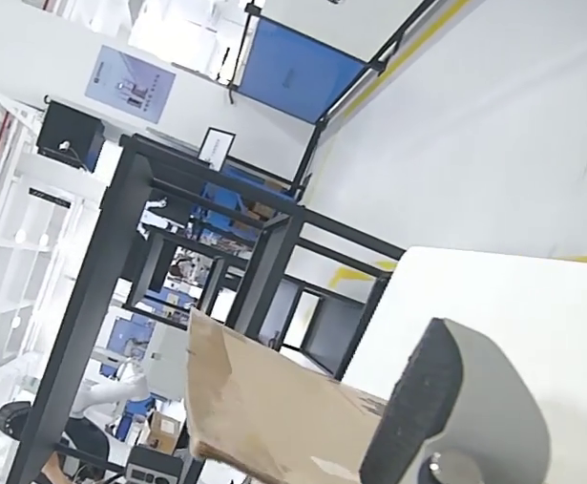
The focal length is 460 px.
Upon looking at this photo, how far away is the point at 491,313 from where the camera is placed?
497 mm

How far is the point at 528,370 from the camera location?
41.5 cm

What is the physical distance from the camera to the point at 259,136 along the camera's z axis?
3670 millimetres

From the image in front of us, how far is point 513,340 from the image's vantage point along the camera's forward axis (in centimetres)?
44.9

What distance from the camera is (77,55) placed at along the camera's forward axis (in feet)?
11.339

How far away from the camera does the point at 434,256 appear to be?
0.659 metres

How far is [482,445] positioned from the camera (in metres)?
0.076

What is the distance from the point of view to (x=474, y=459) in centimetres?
7.5
